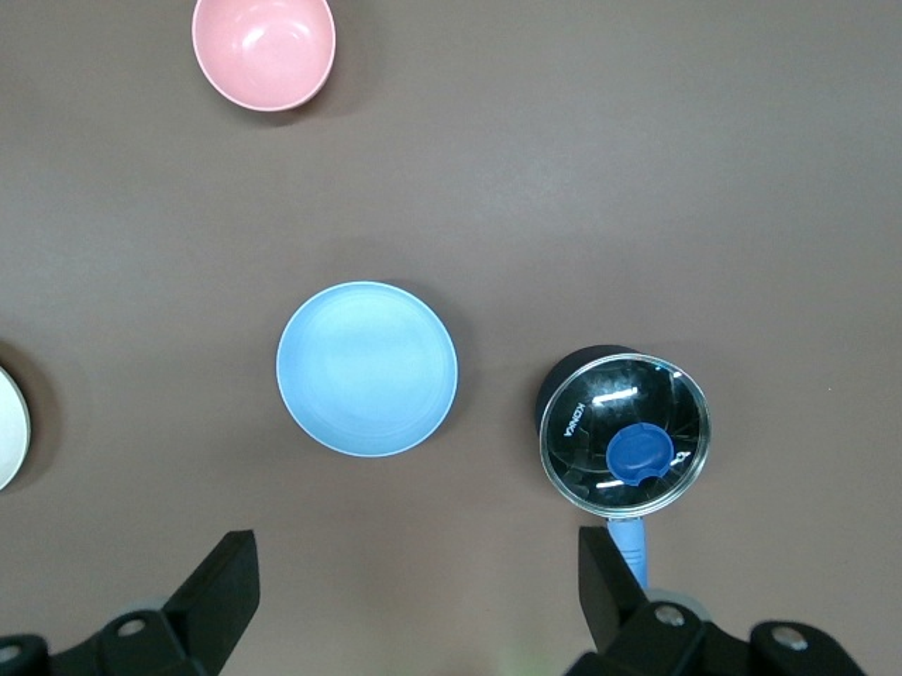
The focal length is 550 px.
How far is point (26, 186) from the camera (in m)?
0.592
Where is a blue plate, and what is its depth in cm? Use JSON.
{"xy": [364, 359], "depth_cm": 61.7}
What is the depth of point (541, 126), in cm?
57.0
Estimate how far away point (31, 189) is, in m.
0.592
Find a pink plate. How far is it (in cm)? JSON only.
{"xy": [264, 52], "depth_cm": 53.7}
